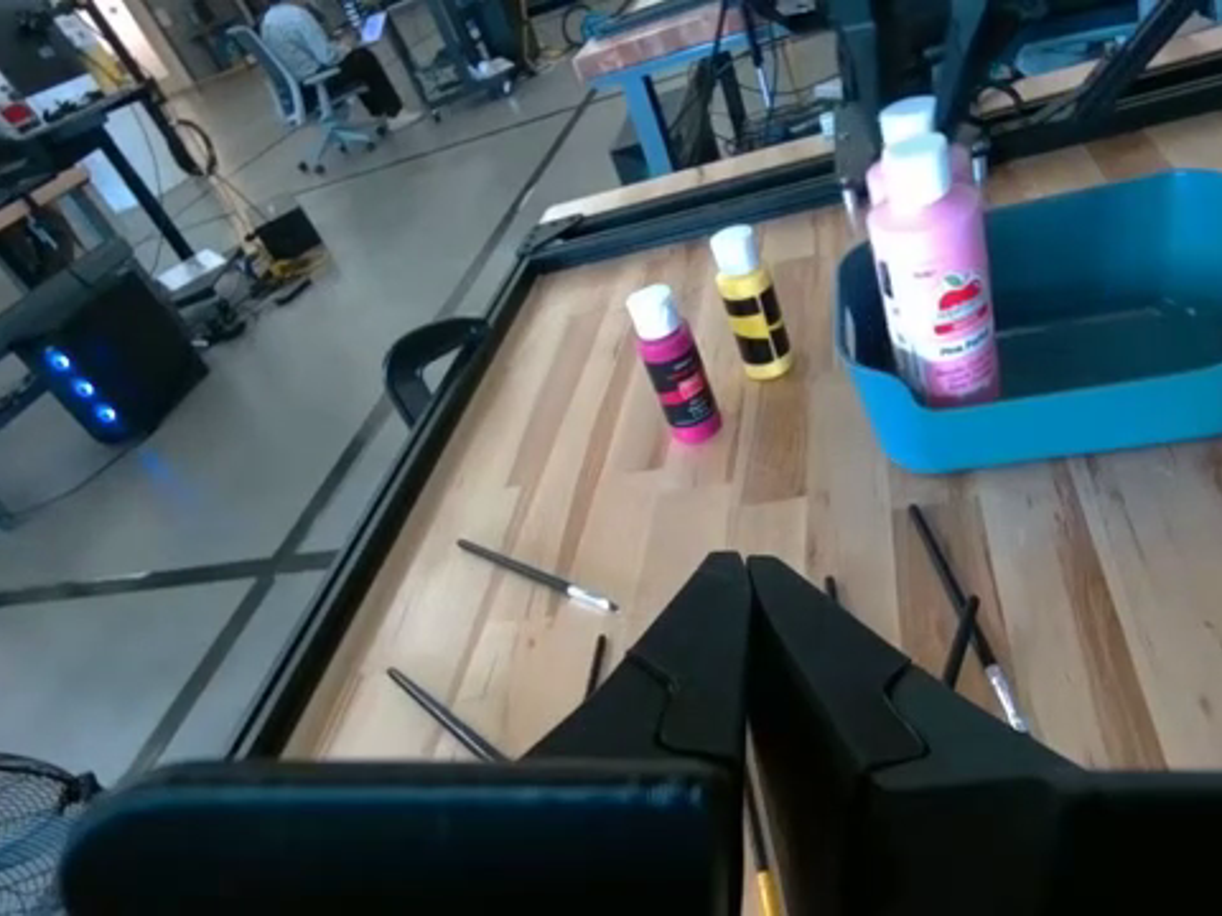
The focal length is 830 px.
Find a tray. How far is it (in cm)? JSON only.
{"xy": [1144, 316], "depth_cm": 46.7}
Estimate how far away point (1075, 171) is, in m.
0.634
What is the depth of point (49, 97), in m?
3.278
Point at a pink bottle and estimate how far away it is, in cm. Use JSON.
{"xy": [670, 354], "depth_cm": 48.4}
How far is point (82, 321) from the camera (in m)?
2.965
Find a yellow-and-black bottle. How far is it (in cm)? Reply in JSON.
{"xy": [744, 276], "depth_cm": 50.6}
